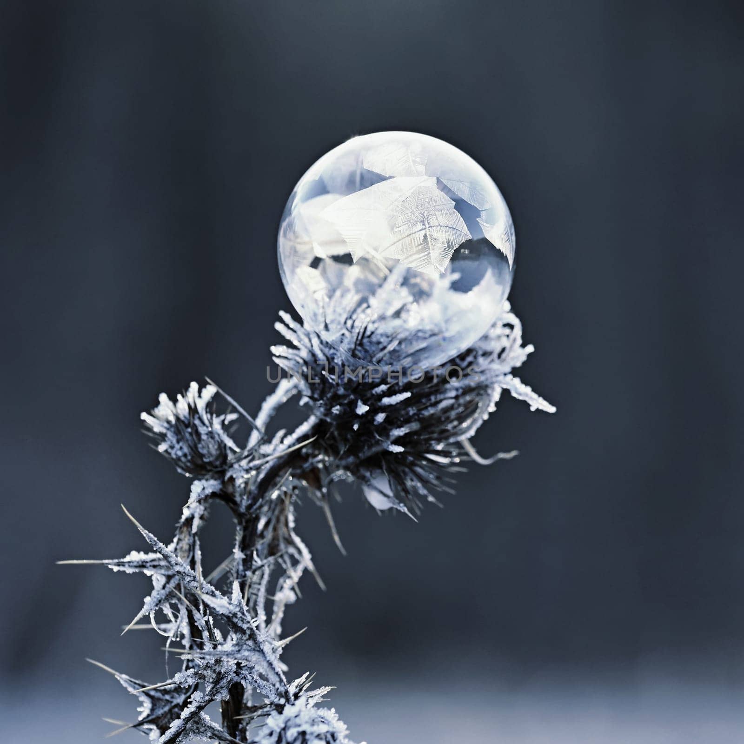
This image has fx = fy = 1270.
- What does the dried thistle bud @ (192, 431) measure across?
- 0.5 inches.
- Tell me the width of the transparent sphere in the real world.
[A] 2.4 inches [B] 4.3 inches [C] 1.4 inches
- C
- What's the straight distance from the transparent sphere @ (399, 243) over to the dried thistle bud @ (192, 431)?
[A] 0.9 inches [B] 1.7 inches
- B
